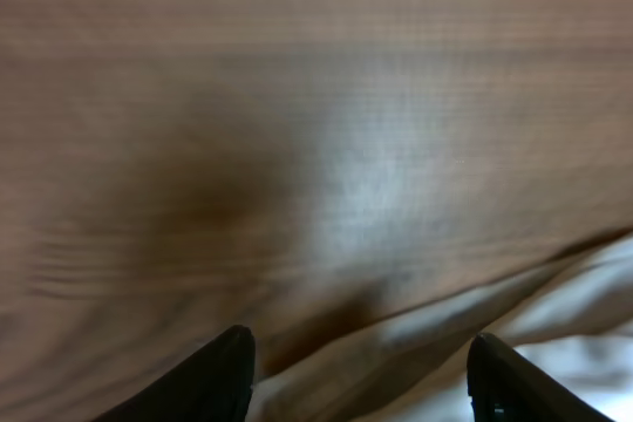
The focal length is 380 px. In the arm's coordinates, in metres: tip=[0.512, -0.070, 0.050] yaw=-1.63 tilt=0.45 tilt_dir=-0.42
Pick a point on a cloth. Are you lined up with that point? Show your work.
Cloth: at (619, 312)
Where the gripper would land: (338, 293)
Offset right in the picture ≈ 0.127 m
Offset up in the picture ≈ -0.015 m
Picture right, in the arm's axes = (cos(yaw), sin(yaw)) = (cos(-1.63), sin(-1.63)) = (-0.059, -0.998)
Picture up, in the arm's axes = (-sin(yaw), cos(yaw)) = (0.998, -0.059)
Move = offset right × picture right + offset up × picture up = 0.127 × (-0.059, -0.998) + (-0.015) × (0.998, -0.059) = (-0.022, -0.126) m
Goal = tip + move = (0.512, -0.070) + (-0.022, -0.126) = (0.490, -0.196) m
Length of the move = √((-0.022)² + (-0.126)²) = 0.128 m
Lined up (within 0.02 m)? 0.128 ≥ 0.02, so no
